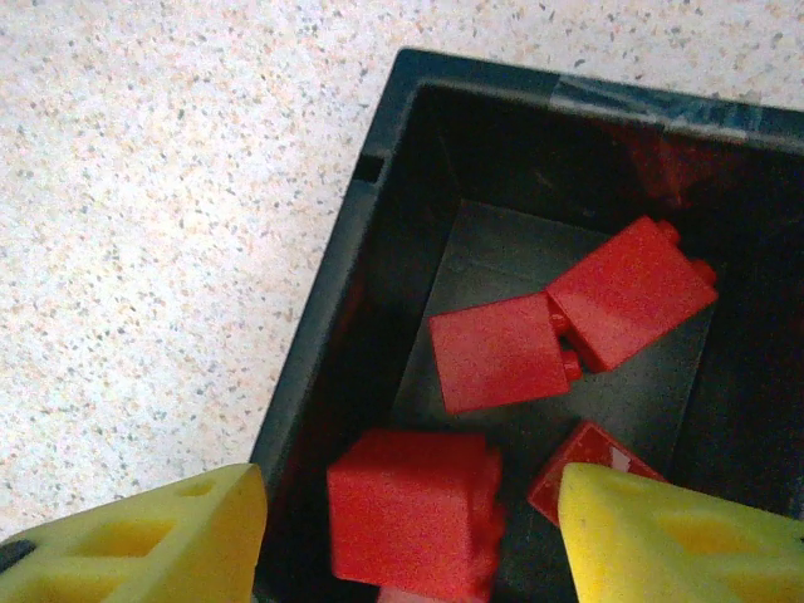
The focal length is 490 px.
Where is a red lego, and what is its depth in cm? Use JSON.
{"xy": [417, 521], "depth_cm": 12.5}
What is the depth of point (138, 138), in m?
0.247
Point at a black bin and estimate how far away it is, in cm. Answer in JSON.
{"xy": [498, 172], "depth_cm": 16.0}
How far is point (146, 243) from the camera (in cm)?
23.5
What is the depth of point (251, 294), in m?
0.216
